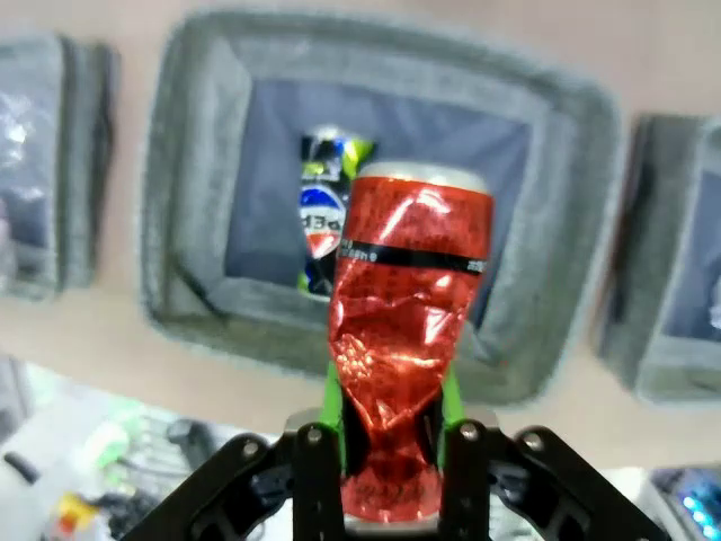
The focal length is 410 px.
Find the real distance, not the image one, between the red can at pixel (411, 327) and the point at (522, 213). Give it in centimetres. around 20.3 centimeters
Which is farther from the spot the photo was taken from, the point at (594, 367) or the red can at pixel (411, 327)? the point at (594, 367)
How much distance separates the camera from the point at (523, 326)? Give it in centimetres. around 30.3 centimeters
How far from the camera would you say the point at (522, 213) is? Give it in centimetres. around 29.2 centimeters
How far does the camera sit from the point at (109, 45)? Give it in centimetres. around 26.7 centimeters
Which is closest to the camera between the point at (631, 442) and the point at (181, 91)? the point at (181, 91)
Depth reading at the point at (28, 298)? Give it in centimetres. around 26.3 centimeters
